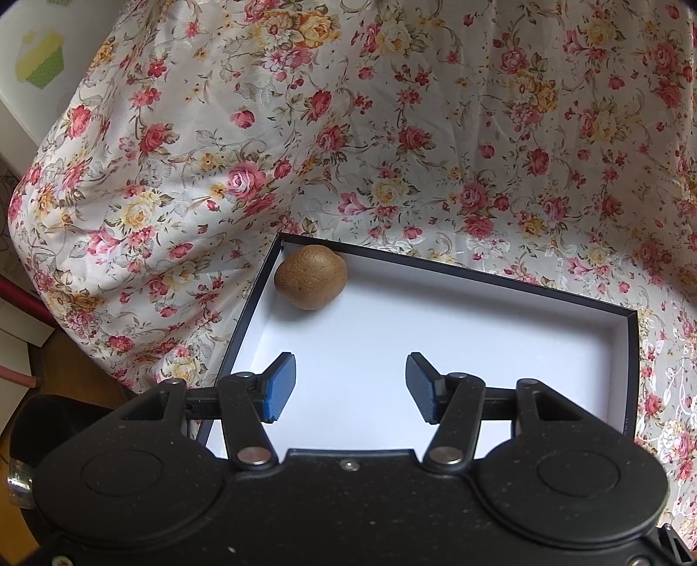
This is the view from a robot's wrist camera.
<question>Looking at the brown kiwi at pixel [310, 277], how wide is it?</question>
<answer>4.7 cm</answer>
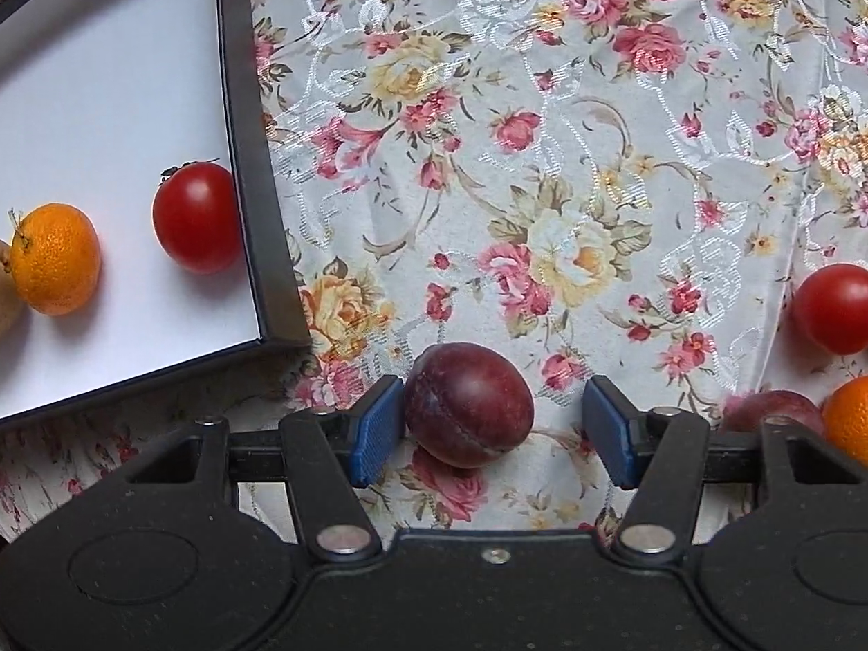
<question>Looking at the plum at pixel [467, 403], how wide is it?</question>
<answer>3.7 cm</answer>
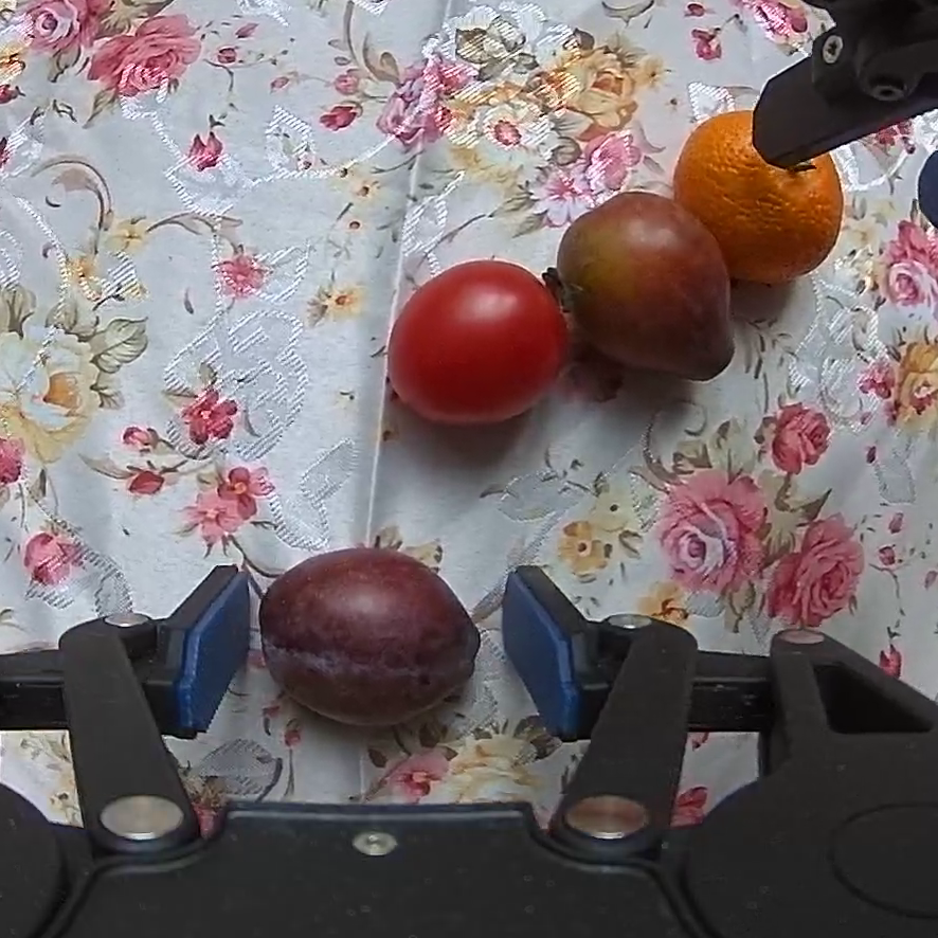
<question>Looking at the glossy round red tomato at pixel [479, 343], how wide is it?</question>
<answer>3.4 cm</answer>
